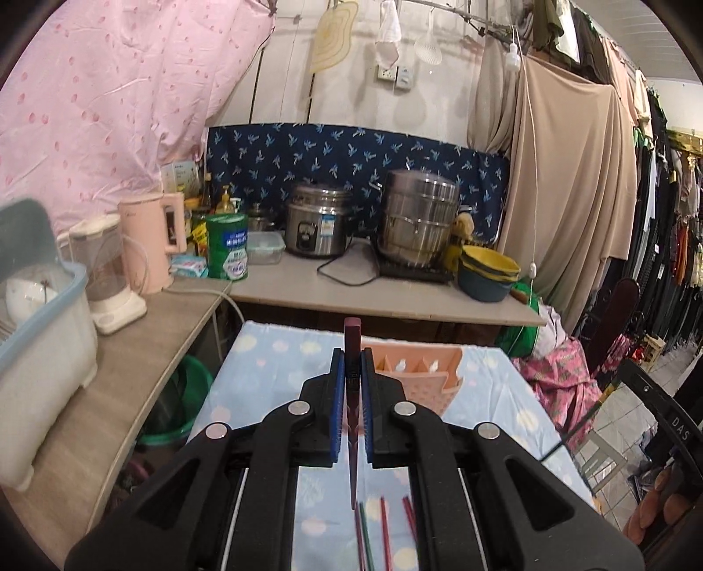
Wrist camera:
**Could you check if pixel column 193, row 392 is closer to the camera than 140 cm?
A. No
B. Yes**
B

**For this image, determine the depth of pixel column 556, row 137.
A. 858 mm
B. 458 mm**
A

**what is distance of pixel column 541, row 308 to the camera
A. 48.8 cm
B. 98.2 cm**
B

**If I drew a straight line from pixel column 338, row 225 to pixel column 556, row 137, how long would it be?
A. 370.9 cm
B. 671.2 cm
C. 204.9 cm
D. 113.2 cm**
D

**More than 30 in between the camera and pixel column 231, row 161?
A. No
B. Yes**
B

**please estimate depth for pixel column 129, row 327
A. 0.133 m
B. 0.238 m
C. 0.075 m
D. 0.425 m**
D

